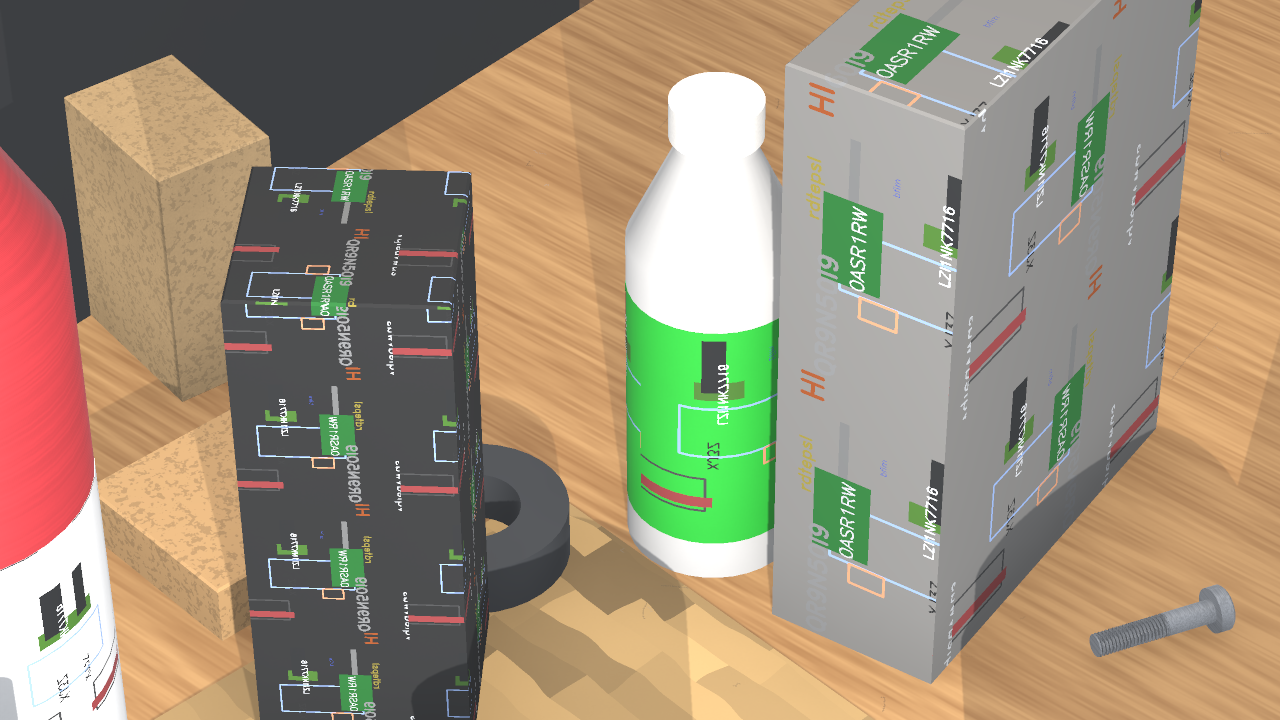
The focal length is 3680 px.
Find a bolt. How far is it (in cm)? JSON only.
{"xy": [1170, 623], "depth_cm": 117.9}
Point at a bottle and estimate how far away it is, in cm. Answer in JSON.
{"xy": [705, 337], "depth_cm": 115.0}
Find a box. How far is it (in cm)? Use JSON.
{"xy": [359, 442], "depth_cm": 106.6}
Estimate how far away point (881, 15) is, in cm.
108.3
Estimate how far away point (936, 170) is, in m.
1.05
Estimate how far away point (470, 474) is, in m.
1.11
